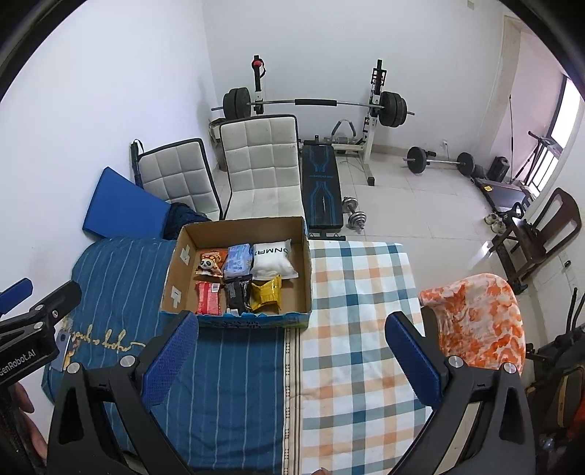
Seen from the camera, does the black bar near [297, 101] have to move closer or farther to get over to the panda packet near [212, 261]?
closer
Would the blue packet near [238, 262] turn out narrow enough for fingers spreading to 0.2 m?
yes
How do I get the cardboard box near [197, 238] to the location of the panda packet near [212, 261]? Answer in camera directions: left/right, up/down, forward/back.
0.062 m to the right, 0.062 m down and 0.047 m back
